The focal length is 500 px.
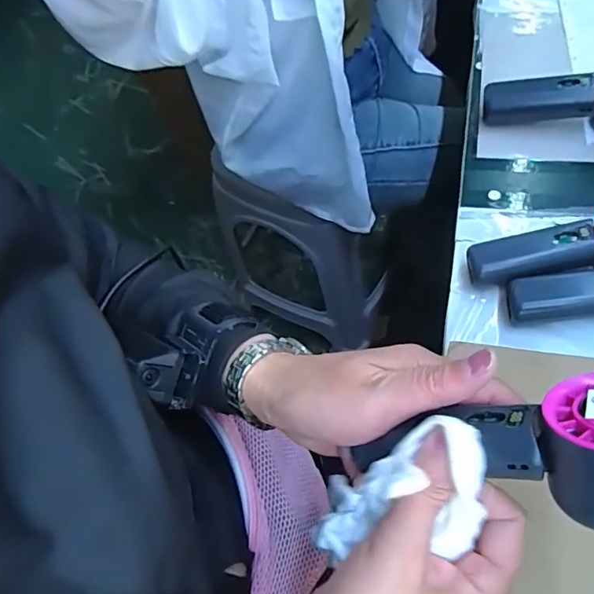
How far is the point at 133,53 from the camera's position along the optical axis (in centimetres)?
52.9

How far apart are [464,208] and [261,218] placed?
1.698ft

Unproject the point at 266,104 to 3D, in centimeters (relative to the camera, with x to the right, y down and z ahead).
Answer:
(-2.7, -22.5, 65.7)

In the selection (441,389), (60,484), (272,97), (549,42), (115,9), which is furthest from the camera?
(272,97)

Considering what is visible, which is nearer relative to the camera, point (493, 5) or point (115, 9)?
point (115, 9)

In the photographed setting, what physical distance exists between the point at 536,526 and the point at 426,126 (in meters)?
0.535

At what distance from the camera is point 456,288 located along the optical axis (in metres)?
0.415

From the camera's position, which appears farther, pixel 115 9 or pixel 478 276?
pixel 115 9

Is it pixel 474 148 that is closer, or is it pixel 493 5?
pixel 474 148

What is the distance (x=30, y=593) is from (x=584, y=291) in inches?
14.76

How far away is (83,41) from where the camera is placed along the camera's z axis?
0.496m

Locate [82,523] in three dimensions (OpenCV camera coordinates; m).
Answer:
(-0.084, 0.093, 0.206)

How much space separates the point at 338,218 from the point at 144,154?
1.044 meters

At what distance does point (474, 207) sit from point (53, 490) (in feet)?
1.288

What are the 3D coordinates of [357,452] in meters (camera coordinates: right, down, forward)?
(0.035, 0.088, 0.269)

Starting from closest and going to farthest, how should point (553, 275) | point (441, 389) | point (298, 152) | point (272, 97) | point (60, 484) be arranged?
point (60, 484), point (441, 389), point (553, 275), point (272, 97), point (298, 152)

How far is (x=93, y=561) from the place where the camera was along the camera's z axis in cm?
20.4

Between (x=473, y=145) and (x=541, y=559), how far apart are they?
43.5cm

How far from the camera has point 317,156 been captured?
702mm

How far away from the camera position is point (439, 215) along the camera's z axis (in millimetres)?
1276

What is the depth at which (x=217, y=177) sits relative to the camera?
0.927 meters

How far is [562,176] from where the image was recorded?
0.456 metres

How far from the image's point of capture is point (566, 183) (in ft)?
1.478
